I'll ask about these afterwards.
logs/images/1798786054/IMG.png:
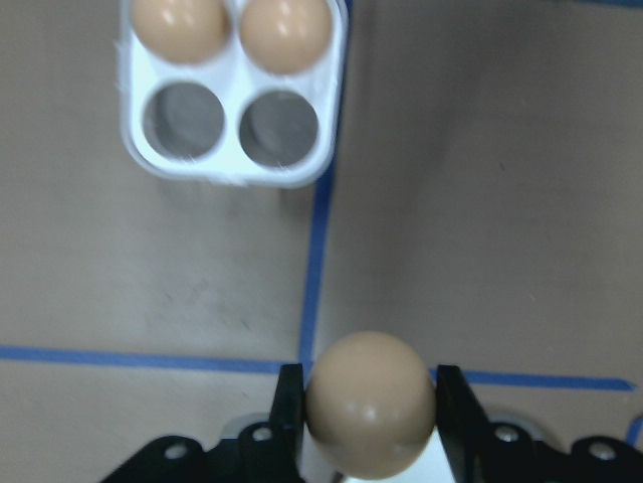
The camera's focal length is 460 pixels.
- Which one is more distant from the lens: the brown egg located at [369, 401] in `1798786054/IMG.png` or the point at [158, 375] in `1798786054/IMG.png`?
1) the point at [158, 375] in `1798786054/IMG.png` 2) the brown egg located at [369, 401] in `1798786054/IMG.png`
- 1)
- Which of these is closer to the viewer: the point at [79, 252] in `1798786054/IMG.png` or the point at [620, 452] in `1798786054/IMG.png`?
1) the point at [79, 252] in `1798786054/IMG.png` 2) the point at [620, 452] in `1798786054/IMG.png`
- 2)
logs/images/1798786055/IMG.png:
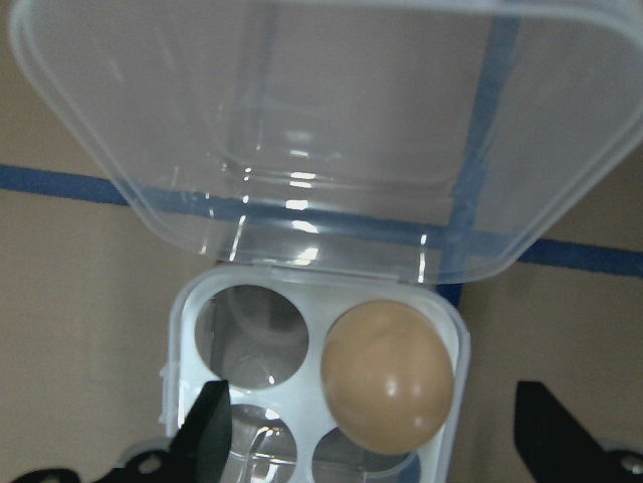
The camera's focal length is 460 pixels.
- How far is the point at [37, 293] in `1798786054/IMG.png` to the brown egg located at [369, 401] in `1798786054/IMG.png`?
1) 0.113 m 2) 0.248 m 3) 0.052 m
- 2)
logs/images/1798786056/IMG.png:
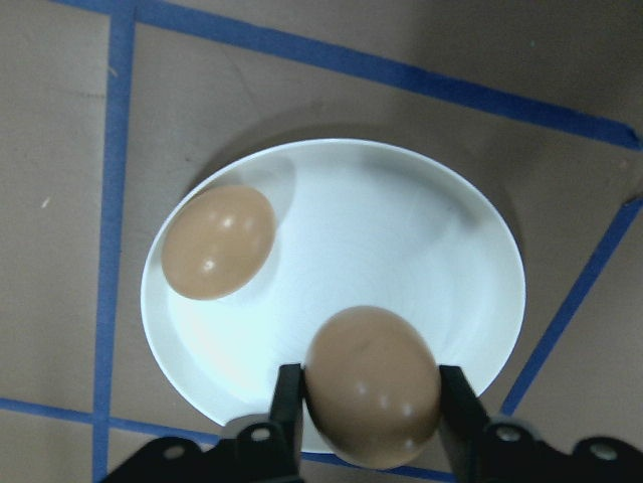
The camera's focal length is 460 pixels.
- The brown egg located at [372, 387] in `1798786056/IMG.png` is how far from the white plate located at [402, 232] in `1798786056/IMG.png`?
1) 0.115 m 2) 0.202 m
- 1)
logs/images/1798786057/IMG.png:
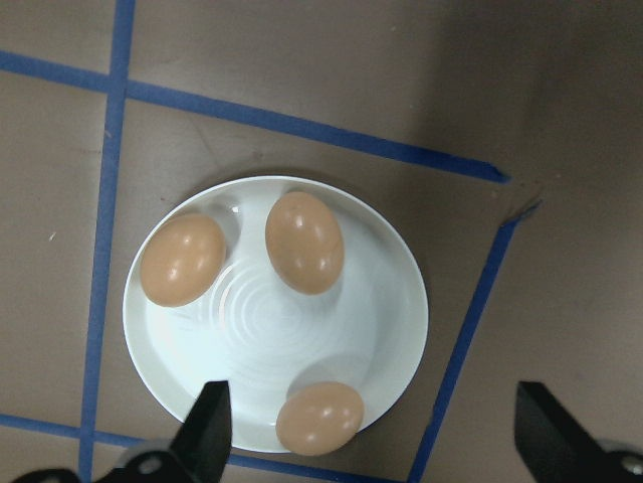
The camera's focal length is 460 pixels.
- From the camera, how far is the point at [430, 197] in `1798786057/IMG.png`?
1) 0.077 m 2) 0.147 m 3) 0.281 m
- 3)
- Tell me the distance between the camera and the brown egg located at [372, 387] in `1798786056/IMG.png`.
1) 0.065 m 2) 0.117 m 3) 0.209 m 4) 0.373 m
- 2)
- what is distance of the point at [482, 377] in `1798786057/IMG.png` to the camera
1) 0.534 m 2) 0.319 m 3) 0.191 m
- 2)
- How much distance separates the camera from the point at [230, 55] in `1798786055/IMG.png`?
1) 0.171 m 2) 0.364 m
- 1)
